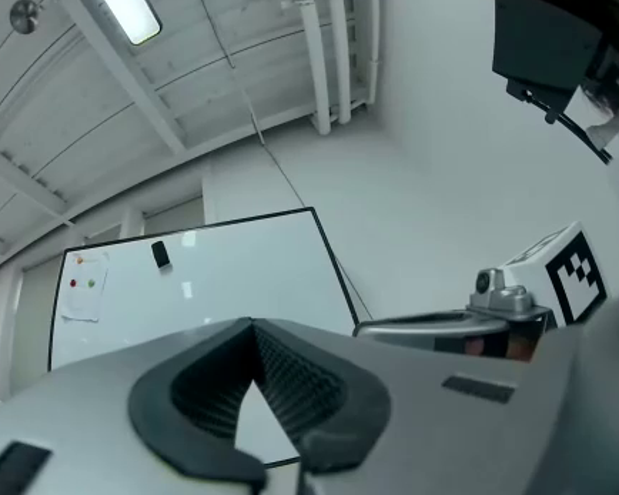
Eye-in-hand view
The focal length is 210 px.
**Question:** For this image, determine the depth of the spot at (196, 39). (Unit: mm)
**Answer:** It's roughly 875 mm from the lens.

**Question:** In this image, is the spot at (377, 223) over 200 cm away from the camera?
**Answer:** No.

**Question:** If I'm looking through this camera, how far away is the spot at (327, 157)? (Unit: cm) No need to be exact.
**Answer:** Close to 155 cm.

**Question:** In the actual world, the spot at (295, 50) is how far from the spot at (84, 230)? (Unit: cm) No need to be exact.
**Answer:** Straight line: 274 cm.

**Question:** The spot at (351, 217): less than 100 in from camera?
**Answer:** Yes.

